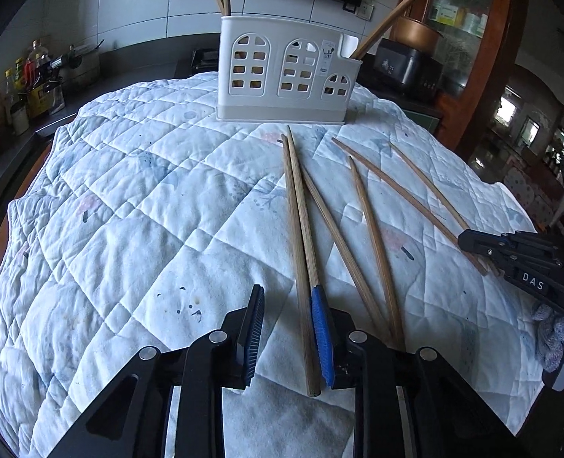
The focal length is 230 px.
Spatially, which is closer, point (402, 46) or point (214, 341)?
point (214, 341)

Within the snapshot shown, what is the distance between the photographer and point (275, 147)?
248mm

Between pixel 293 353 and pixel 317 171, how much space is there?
17.1cm

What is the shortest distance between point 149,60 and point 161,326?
3.588 ft

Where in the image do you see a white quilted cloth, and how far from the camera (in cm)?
(133,214), 16.1 cm

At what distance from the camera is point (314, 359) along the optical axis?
110 millimetres

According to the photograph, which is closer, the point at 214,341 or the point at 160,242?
the point at 214,341

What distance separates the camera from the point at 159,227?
0.157 meters

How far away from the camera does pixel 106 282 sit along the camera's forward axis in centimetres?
12.1

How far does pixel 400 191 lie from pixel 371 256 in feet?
0.353

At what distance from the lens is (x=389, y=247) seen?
0.173 metres

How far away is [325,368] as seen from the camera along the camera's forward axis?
0.231 feet

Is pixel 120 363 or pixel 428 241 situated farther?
pixel 428 241

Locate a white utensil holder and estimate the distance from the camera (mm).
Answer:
(285, 74), 247 mm

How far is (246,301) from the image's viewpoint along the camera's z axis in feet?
0.427

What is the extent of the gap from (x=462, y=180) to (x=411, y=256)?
9.59 inches

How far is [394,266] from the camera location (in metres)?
0.162

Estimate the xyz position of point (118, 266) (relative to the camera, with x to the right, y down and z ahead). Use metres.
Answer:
(-0.112, 0.025, 0.130)

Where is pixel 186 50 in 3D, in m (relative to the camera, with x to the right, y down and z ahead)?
(-0.418, -0.772, 0.730)
